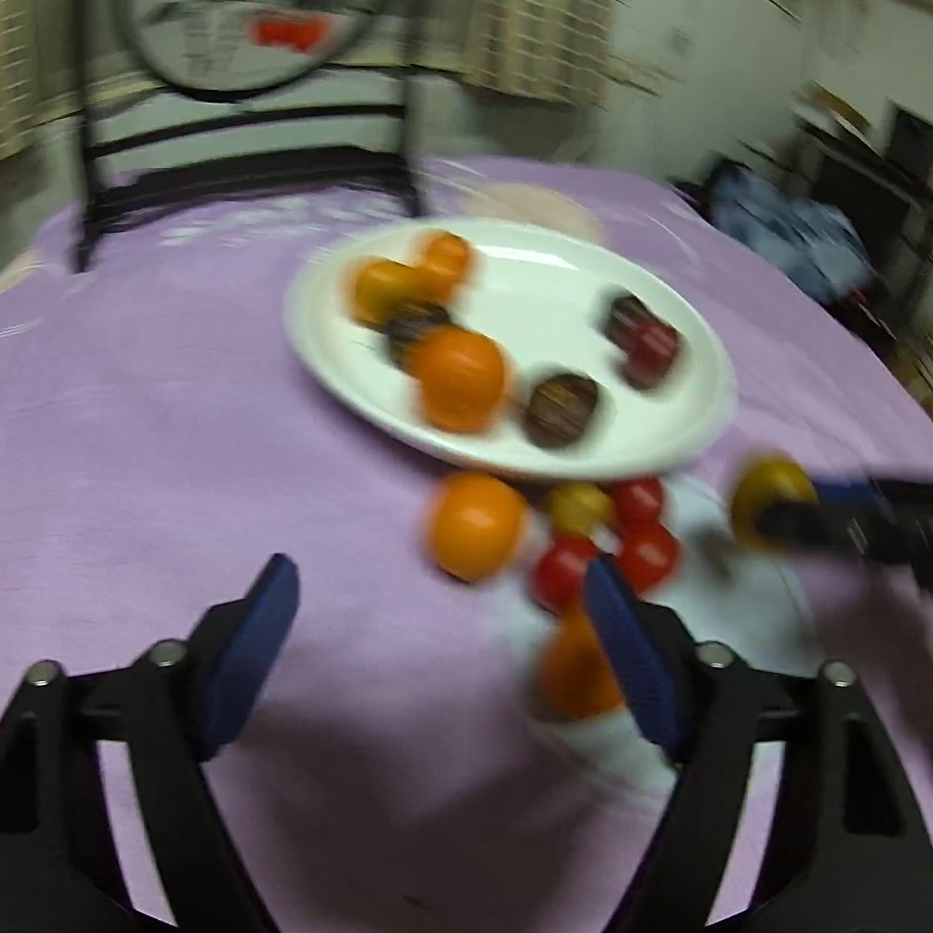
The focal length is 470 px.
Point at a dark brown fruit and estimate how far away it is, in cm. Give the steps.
Position in the image: (562, 406)
Endpoints: (529, 397), (590, 423)
Size in pixels = √((590 − 529)² + (423 − 397)²) = 66 px
Real size ≈ 3.0 cm
Distance = focal length × real size ÷ size in pixels = 470 × 3.0 ÷ 66 = 21.4 cm
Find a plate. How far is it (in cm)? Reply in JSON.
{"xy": [540, 291], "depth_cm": 33.1}
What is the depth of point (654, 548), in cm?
15.8
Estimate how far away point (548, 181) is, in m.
0.531
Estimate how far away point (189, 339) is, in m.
0.260
